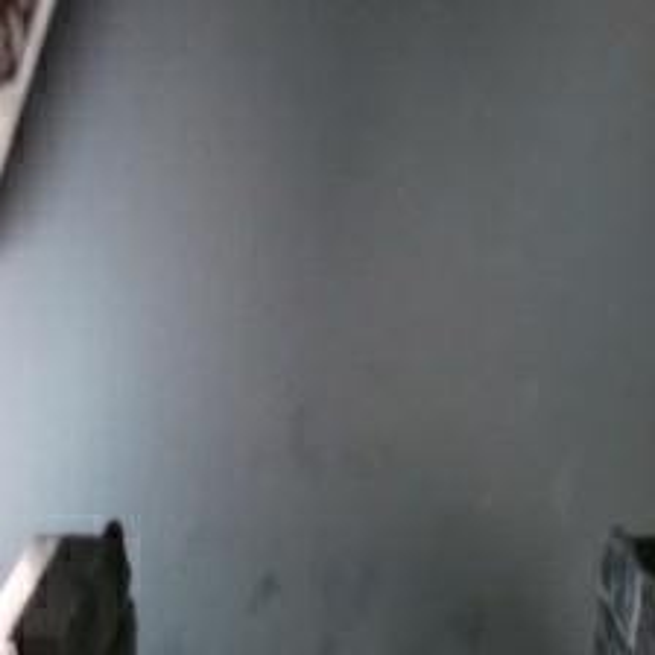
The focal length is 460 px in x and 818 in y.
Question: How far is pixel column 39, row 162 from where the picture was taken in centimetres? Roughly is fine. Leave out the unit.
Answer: 14

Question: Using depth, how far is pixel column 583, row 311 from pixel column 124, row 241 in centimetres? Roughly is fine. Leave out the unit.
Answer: 15

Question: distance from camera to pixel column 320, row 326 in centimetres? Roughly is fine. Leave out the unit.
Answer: 16

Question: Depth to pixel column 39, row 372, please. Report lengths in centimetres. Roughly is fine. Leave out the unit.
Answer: 16

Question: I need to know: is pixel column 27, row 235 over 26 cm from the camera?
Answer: No.

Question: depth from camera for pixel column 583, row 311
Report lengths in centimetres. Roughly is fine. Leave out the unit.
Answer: 16

